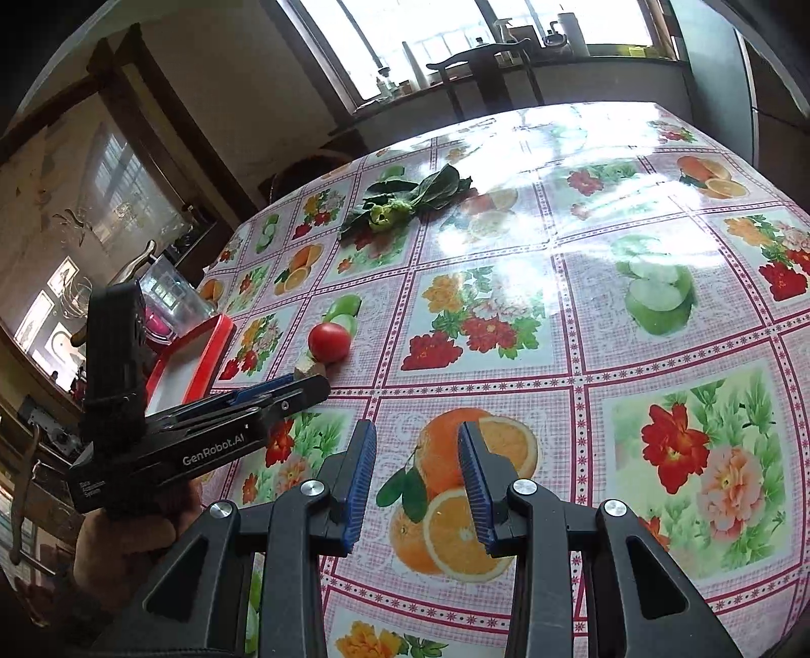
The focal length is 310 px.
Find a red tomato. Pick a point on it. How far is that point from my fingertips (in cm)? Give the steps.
Where the fingertips would meet: at (415, 434), depth ≈ 12.9 cm
Red tomato: at (330, 341), depth ≈ 22.3 cm
Ahead = object depth − fingertip depth = 22.3 − 12.9 = 9.4 cm
Right of the fingertips ≈ -6.2 cm
Down from the fingertips ≈ -4.2 cm
Total distance = √(ahead² + right² + down²) = √(9.4² + (-6.2)² + (-4.2)²) = 12.0 cm
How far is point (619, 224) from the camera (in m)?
0.187
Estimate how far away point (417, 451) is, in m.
0.164
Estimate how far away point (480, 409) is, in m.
0.163
